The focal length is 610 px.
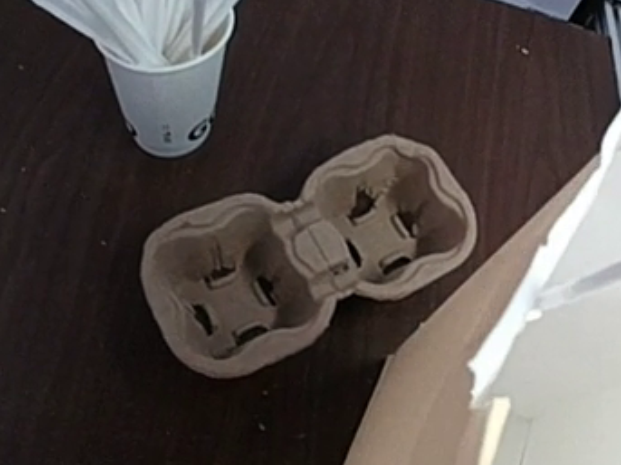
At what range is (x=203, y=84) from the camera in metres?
0.372

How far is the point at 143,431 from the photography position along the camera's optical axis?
350 mm

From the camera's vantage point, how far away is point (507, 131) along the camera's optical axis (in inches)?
19.44

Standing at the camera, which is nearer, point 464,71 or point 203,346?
point 203,346

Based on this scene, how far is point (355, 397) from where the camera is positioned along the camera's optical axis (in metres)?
0.376

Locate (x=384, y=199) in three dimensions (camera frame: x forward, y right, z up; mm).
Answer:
(437, 53, 24)

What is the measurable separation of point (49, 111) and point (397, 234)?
0.935ft

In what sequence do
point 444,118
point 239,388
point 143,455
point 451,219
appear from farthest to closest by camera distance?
point 444,118 → point 451,219 → point 239,388 → point 143,455

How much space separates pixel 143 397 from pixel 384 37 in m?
0.364

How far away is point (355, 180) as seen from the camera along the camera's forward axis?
40.9 cm

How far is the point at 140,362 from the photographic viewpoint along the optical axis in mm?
369

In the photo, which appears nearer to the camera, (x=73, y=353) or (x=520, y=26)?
(x=73, y=353)

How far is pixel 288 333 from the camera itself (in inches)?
13.64

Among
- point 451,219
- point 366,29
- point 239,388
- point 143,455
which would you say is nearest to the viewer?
point 143,455

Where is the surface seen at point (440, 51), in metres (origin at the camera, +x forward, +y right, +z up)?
(0.527, 0.116, 0.165)

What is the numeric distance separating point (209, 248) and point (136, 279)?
57 mm

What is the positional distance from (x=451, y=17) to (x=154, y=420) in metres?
0.442

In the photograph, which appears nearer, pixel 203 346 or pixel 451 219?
pixel 203 346

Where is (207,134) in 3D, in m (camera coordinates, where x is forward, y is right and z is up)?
(0.453, -0.078, 0.073)

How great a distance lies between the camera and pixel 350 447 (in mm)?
337

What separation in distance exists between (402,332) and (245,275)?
0.111m

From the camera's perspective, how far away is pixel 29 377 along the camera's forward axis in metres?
0.355

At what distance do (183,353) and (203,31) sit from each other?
0.635 feet
